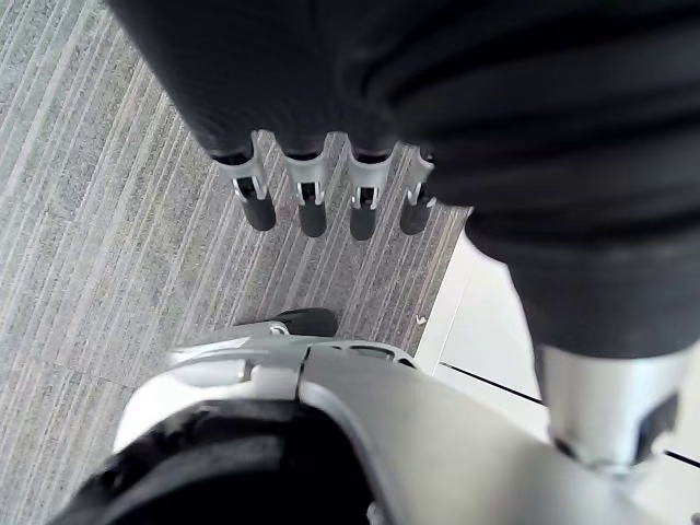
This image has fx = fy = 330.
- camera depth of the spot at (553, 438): 9.4 centimeters
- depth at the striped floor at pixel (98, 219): 46.2 centimeters
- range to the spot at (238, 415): 8.2 centimeters
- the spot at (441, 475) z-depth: 7.0 centimeters
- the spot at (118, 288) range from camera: 47.1 centimeters
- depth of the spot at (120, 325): 47.5 centimeters
